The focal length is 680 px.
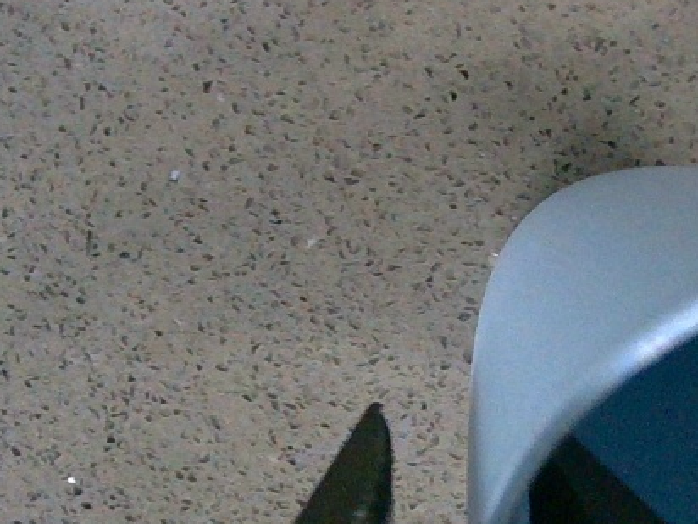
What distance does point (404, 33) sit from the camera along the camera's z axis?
175mm

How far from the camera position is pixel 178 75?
0.602 feet

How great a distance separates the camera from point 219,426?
18.8 centimetres

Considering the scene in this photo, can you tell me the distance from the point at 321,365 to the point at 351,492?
0.11 m

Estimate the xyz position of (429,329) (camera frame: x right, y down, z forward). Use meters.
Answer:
(0.021, 0.018, 0.178)

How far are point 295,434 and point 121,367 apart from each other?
0.05m

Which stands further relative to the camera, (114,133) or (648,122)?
(114,133)

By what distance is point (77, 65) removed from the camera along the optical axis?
0.19 meters

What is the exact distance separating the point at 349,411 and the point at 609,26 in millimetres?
119

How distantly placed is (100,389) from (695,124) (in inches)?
6.81

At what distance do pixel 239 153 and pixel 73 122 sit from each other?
4.7 cm

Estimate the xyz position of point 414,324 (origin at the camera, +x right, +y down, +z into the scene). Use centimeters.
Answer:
(1.7, 1.7, 17.8)

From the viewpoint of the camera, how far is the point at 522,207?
0.17 meters

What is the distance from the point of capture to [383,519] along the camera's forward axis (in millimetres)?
78

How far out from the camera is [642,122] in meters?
0.17

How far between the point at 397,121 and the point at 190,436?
10.3 centimetres

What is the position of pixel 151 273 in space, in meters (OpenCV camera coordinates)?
(-0.054, 0.003, 0.188)

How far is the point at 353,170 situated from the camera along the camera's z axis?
0.585ft

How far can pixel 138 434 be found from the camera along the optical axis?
0.19 meters

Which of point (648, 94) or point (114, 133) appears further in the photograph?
point (114, 133)
